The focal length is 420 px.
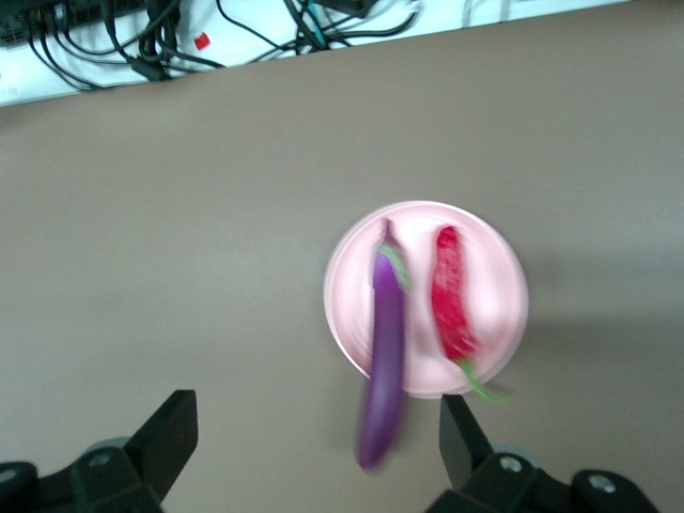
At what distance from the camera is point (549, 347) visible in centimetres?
42.1

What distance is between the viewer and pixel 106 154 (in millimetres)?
529

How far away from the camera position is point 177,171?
508 millimetres

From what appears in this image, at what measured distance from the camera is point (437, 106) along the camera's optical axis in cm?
44.6

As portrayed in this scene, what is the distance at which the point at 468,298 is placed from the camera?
429 mm

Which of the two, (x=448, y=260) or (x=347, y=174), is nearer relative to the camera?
(x=448, y=260)

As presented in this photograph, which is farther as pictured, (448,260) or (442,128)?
(442,128)

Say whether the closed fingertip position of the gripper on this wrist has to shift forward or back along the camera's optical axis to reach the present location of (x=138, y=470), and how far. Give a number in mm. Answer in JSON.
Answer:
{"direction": "back", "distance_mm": 55}

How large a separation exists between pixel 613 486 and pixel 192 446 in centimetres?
12.9

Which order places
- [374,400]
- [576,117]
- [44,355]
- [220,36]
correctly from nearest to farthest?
[374,400] → [576,117] → [220,36] → [44,355]

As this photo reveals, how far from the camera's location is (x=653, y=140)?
1.322ft

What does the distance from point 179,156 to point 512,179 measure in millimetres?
389

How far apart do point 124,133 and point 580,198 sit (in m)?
0.541

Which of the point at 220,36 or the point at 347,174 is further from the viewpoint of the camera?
the point at 220,36

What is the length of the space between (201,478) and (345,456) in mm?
183

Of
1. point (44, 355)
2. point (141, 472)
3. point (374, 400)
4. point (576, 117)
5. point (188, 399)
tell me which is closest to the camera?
point (141, 472)

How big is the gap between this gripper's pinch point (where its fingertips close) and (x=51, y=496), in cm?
8.9

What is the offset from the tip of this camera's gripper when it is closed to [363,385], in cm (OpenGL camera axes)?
(3.1, -7.6, -29.5)

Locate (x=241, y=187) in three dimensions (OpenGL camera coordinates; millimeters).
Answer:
(-124, 87, -491)

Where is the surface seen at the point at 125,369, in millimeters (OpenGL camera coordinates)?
(-277, -136, -519)

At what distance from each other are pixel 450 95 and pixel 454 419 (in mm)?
396

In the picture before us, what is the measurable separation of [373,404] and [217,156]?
1.099 ft

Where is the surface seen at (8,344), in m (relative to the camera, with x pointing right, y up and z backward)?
(-0.456, -0.113, -0.555)

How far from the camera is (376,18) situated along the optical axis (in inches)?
18.23

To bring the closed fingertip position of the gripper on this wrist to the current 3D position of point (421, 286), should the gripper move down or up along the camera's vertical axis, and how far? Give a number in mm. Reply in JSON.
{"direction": "up", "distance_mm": 35}

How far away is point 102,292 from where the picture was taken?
0.527m

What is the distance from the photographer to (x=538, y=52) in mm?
426
